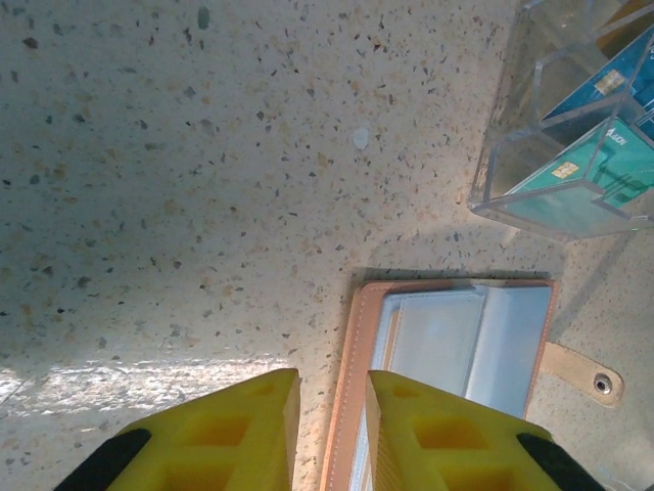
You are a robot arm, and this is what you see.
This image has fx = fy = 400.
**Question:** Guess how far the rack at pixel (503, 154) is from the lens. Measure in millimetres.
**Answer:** 180mm

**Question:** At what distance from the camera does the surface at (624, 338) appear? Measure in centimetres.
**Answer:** 34.7cm

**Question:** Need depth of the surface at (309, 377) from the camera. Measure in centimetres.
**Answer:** 15.4cm

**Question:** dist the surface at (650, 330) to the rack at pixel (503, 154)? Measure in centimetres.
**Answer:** 33.6cm

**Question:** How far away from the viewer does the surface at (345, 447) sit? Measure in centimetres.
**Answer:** 16.7cm

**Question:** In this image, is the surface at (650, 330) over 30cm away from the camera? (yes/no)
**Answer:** yes

